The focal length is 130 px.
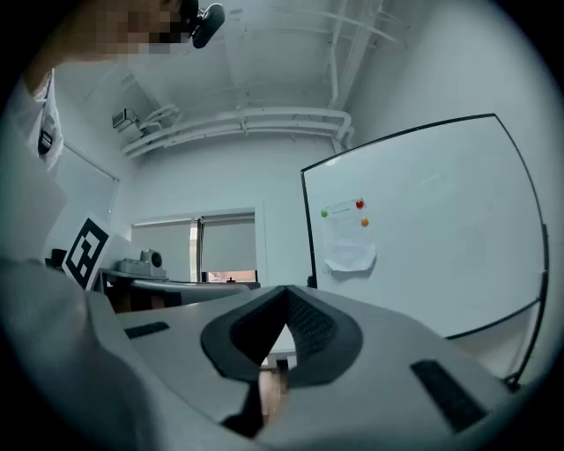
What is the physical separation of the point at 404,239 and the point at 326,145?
1.728 meters

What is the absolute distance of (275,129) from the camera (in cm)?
150.6

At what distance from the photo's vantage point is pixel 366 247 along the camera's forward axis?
47.4 cm

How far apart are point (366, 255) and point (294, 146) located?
5.460 ft

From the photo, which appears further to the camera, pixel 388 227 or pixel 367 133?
pixel 367 133

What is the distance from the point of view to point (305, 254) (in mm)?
1389

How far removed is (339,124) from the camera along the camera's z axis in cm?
142.5

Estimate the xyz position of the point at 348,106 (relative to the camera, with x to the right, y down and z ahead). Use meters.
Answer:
(1.017, -1.860, 1.586)

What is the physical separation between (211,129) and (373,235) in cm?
200.7

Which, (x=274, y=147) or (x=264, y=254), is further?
(x=274, y=147)

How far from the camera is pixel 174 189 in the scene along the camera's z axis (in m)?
1.484

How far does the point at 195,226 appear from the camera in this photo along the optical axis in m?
1.559

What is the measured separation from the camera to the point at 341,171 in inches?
22.75

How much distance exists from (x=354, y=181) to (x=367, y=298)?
49.8cm

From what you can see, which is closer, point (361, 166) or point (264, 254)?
point (361, 166)

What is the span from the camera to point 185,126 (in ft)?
4.059

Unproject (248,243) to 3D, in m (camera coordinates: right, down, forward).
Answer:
(-0.430, 0.243, 1.531)

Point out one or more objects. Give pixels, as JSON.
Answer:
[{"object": "whiteboard", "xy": [440, 238]}]
